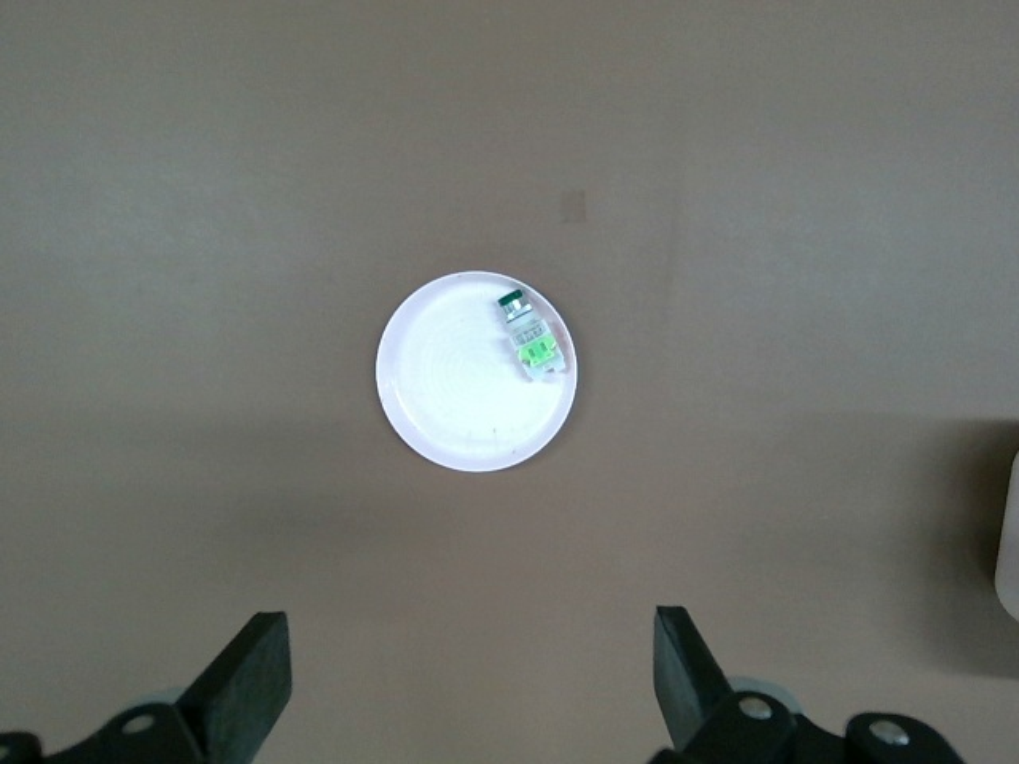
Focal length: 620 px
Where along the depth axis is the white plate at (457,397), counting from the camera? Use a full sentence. Judging by eye, the white plate at (457,397) is 22.9 inches from the camera.
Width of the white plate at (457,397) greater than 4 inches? Yes
